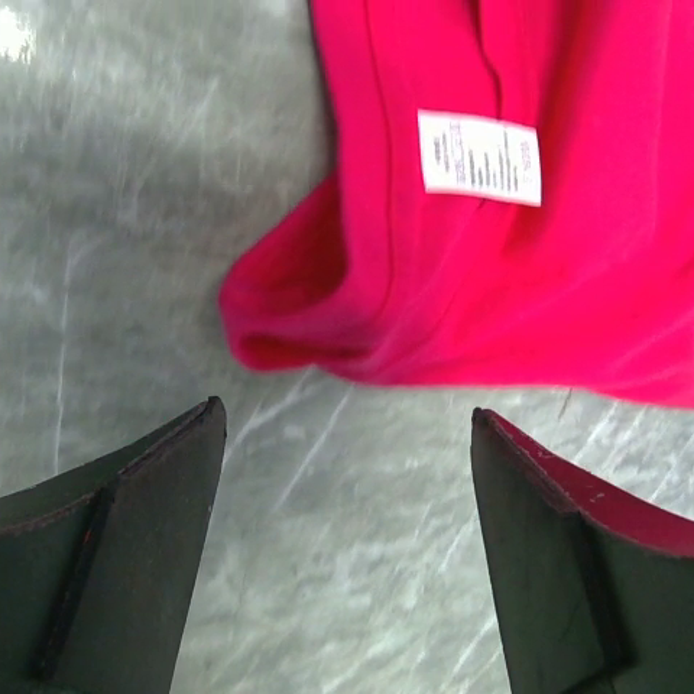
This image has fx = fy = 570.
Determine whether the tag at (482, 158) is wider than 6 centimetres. nope
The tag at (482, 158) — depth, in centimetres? approximately 17.3 centimetres
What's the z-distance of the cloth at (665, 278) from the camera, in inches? approximately 9.9 inches
